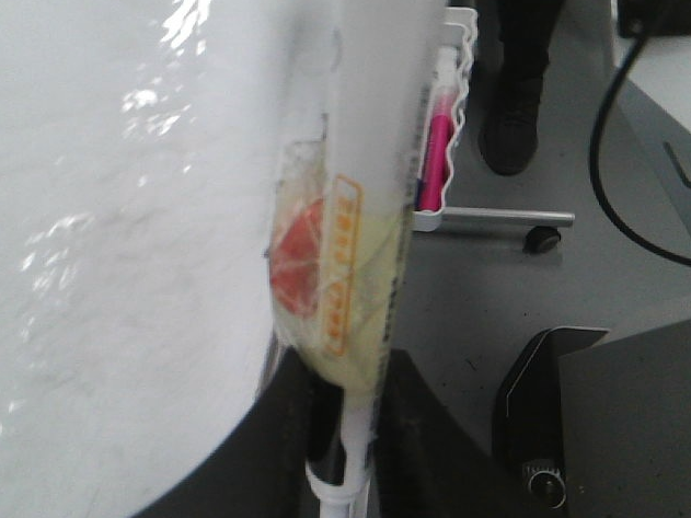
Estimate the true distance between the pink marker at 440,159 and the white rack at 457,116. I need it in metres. roughly 0.055 meters
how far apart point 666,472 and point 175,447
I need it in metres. roughly 0.549 meters
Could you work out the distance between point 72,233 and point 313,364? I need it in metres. roughly 0.119 meters
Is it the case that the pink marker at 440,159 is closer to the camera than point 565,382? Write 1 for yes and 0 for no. 1
